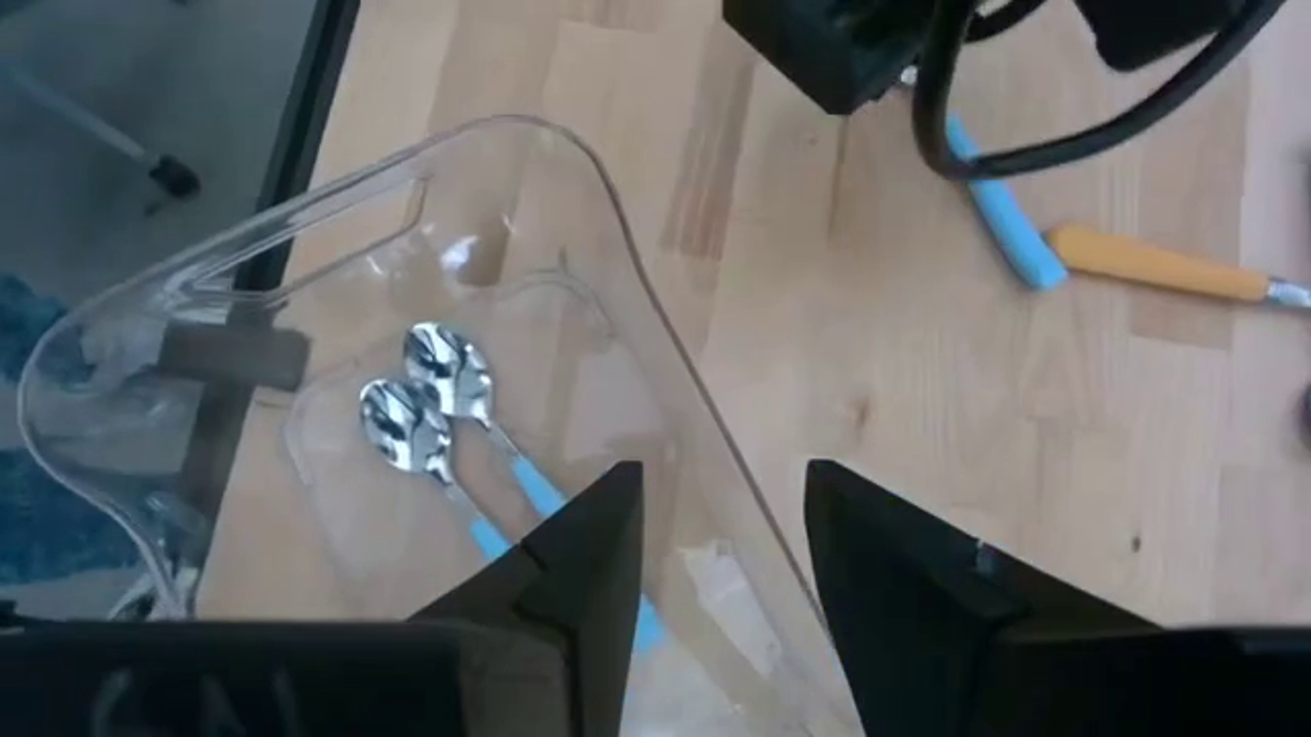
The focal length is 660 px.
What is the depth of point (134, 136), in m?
1.131
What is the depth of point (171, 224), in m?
1.112
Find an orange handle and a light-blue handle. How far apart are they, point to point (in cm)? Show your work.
Orange handle: at (1103, 254), depth ≈ 29.4 cm
Light-blue handle: at (1031, 256), depth ≈ 28.9 cm
Gap in the image plane ≈ 3.6 cm
Depth gap = 29.4 − 28.9 = 0.5 cm
Distance = √(gap in the image plane² + depth gap²) = √(3.6² + 0.5²) = 3.6 cm
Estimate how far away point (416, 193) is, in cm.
29.6
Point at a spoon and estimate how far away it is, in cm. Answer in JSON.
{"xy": [406, 430], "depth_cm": 27.3}
